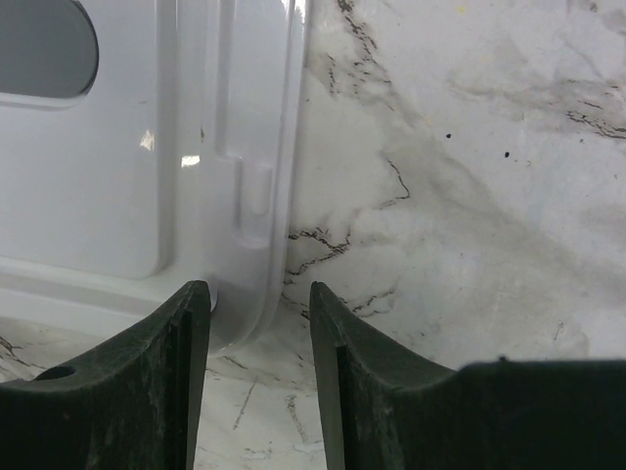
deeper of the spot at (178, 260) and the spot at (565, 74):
the spot at (178, 260)
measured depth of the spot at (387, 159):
14.1 cm
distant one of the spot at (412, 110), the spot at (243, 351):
the spot at (243, 351)
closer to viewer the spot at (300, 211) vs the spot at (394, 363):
the spot at (394, 363)
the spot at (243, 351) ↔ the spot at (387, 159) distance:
9.5 cm
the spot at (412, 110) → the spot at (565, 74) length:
4.3 cm
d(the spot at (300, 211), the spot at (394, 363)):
8.1 cm
